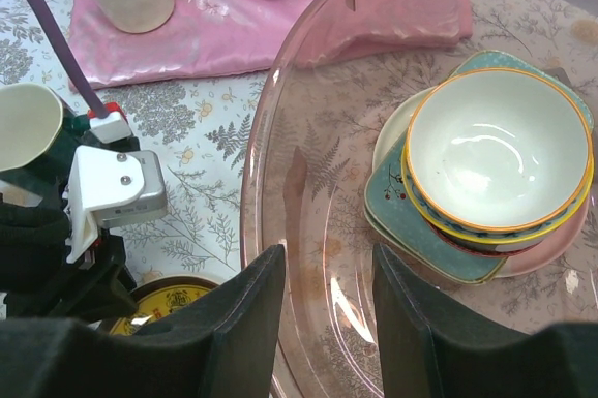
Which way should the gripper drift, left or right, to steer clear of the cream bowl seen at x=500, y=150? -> Left
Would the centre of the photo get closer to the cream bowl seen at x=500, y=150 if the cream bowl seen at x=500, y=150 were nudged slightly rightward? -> No
